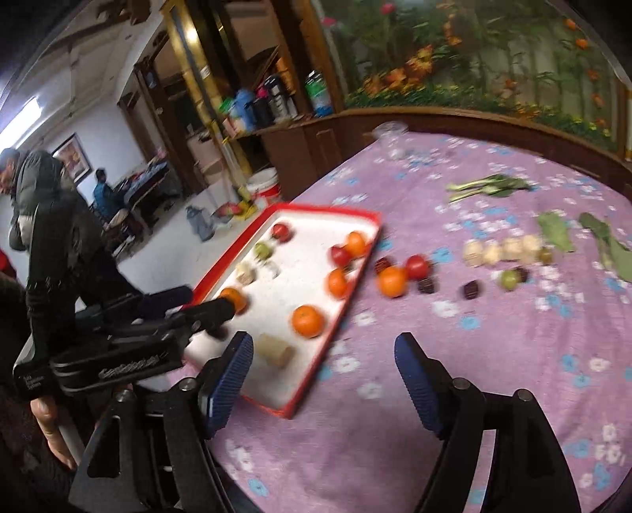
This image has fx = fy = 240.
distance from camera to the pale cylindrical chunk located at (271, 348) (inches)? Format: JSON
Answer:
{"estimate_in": 9.3}
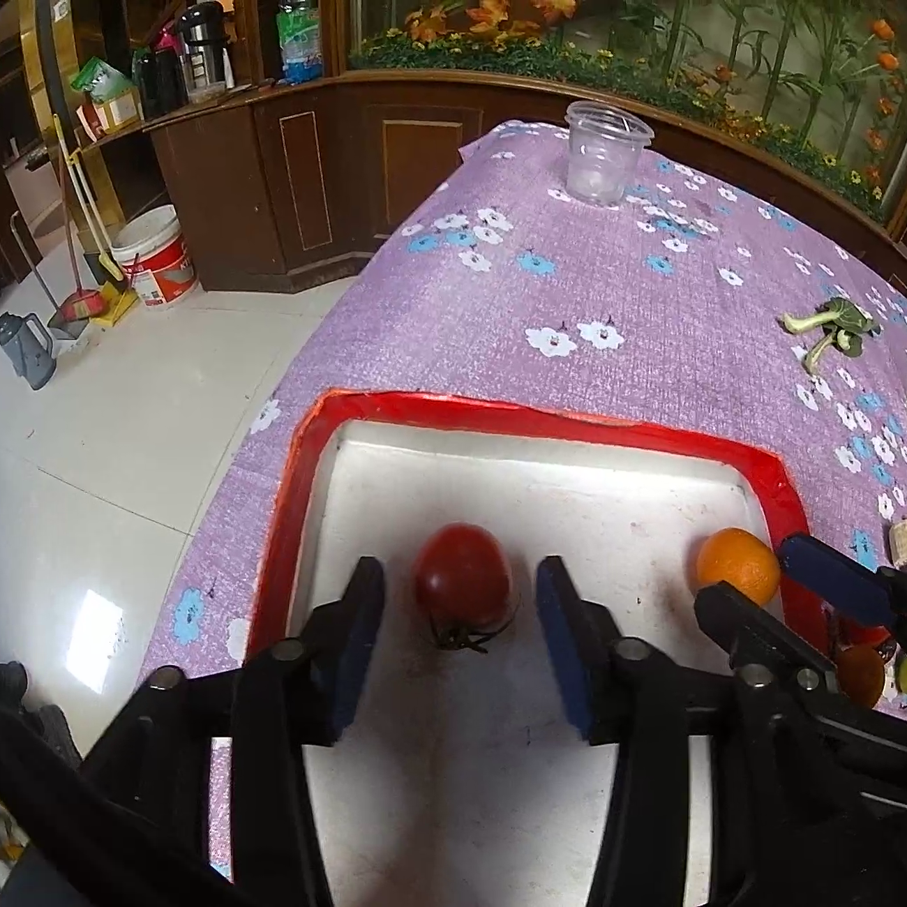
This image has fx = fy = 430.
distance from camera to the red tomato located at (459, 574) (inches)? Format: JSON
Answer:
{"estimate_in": 4.6}
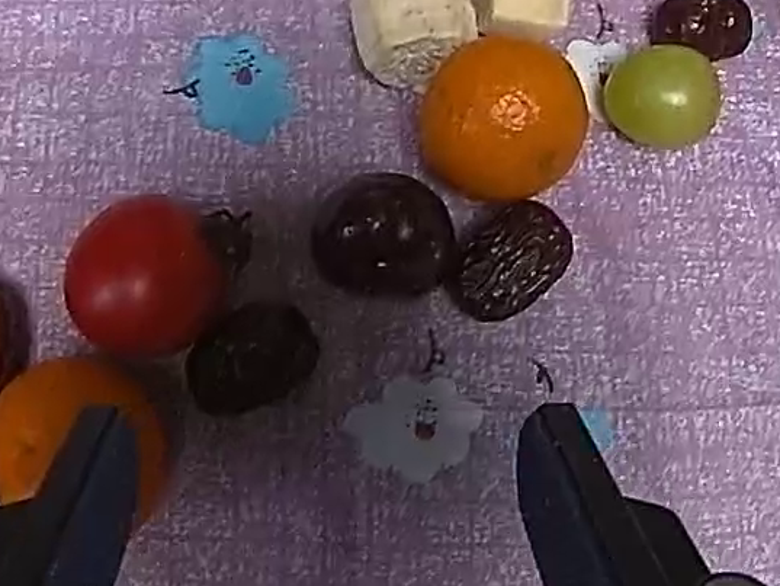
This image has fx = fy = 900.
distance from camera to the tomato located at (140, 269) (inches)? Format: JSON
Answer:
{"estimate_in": 6.5}
